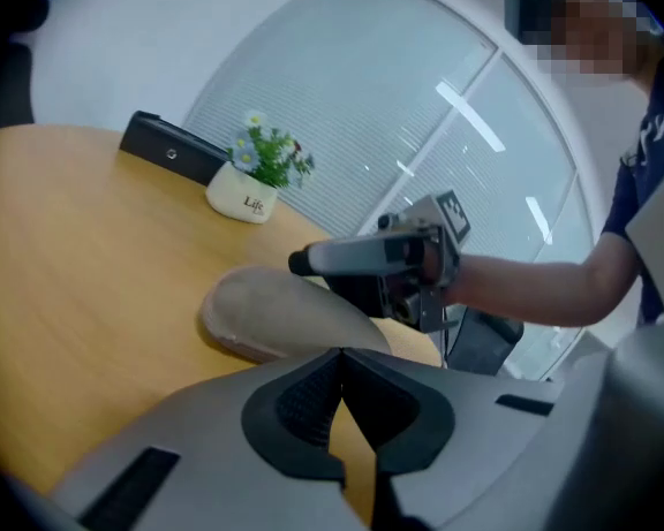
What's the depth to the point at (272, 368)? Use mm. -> 78 mm
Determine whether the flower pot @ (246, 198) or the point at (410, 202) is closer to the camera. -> the flower pot @ (246, 198)
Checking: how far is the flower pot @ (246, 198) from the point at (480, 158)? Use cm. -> 106.9 cm
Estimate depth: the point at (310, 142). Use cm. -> 69.2 cm
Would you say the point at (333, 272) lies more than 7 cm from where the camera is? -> yes
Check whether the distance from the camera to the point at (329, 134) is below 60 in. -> yes
